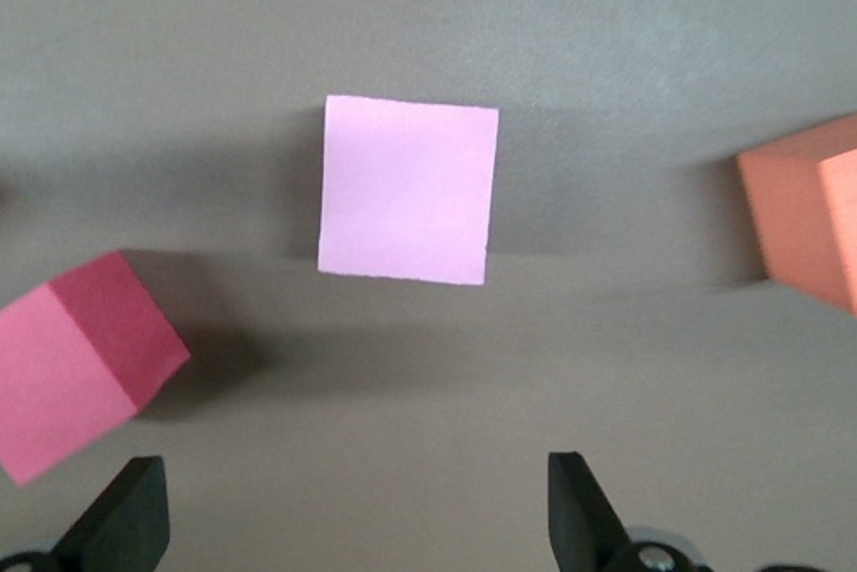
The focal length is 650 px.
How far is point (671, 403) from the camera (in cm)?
29.7
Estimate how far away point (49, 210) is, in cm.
29.1
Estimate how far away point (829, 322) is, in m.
0.29
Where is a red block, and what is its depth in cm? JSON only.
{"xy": [54, 363], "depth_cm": 24.0}
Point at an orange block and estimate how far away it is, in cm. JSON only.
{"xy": [842, 208], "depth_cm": 22.1}
